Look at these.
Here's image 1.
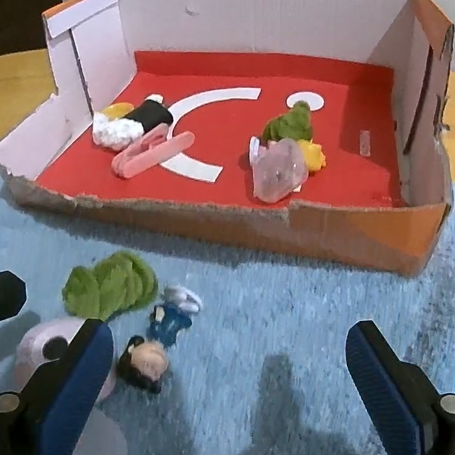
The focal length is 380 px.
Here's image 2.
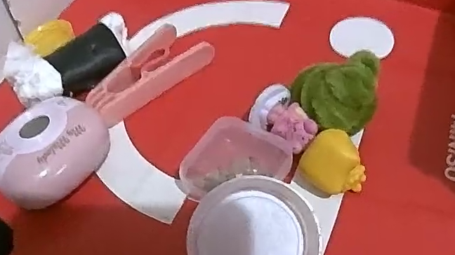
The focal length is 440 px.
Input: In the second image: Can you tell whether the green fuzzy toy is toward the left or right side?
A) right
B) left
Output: A
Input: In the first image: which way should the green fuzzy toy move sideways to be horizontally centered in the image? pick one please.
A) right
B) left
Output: A
